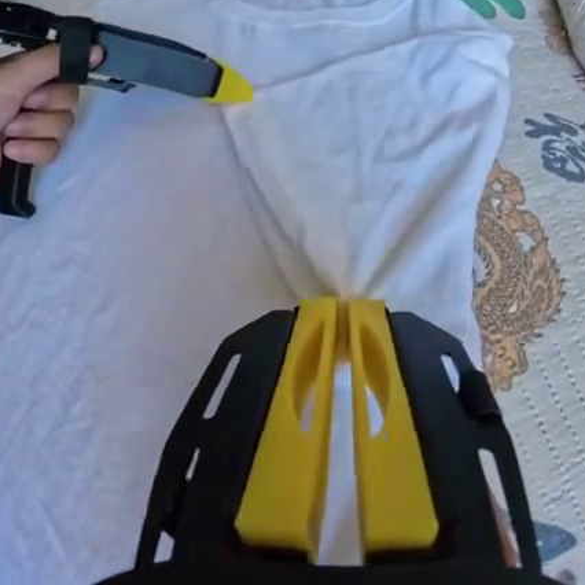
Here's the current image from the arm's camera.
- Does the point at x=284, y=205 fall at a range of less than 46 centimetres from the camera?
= yes
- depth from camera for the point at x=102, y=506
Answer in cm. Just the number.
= 14.8
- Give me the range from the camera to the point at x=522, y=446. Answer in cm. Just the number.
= 13.2
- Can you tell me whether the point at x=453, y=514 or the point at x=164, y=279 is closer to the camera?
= point at x=453, y=514
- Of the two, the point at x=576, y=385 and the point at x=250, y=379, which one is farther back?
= point at x=576, y=385
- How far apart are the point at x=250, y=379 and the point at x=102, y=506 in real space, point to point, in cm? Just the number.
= 12.3
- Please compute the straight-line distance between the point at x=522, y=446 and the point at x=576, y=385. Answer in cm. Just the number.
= 3.8
